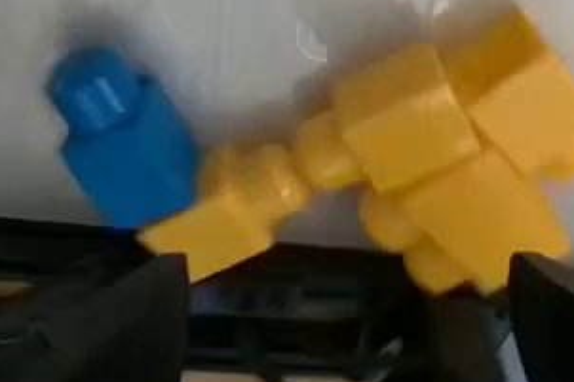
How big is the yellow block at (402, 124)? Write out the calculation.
Physical size ≈ 4.3 cm
Edge pixels: (373, 63), (427, 174)
Apparent size = √((427 − 373)² + (174 − 63)²) = 123 px
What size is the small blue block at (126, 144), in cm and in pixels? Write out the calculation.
Physical size ≈ 6.5 cm
Edge pixels: (80, 52), (162, 217)
Apparent size = √((162 − 80)² + (217 − 52)²) = 184 px
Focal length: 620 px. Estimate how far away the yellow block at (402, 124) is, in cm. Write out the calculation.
Distance = focal length × physical size ÷ apparent size = 620 × 4.3 ÷ 123 = 21.7 cm
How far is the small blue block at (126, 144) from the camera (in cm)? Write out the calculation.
Distance = focal length × physical size ÷ apparent size = 620 × 6.5 ÷ 184 = 21.9 cm
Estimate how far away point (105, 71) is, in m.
0.195
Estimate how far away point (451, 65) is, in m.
0.213
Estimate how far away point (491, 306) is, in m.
0.252
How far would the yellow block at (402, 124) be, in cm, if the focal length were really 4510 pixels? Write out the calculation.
Distance = focal length × physical size ÷ apparent size = 4510 × 4.3 ÷ 123 = 157.7 cm
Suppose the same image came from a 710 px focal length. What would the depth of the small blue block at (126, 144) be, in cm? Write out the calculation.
Distance = focal length × physical size ÷ apparent size = 710 × 6.5 ÷ 184 = 25.1 cm
